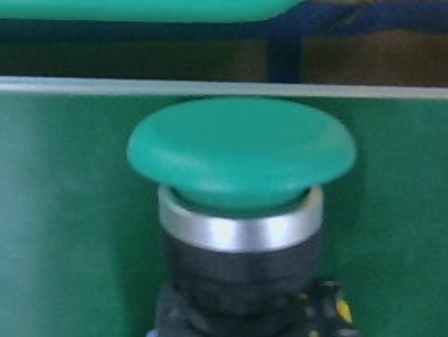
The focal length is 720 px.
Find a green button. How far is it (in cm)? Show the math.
Location: (241, 157)
Edges: (129, 156), (354, 156)
Apparent size = 354 - 129 = 225 px
Physical size: about 4.1 cm
Depth = focal length * physical size / apparent size = 720 * 4.1 / 225 = 13.1 cm
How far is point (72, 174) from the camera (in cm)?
14.7
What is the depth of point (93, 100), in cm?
14.3
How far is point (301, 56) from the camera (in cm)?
20.9
